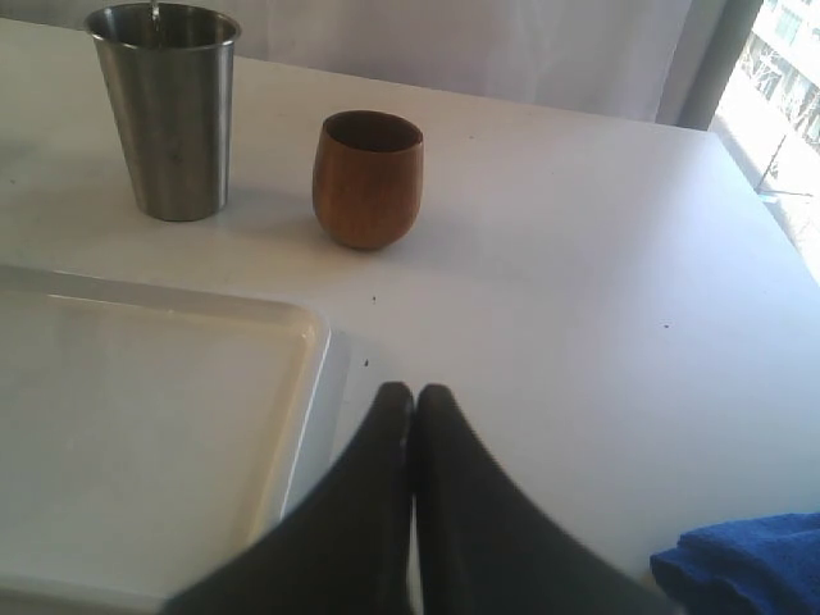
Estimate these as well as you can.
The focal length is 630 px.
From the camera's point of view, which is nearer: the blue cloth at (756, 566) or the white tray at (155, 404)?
The blue cloth
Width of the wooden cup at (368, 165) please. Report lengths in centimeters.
7.2cm
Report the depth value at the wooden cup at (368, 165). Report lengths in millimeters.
390mm
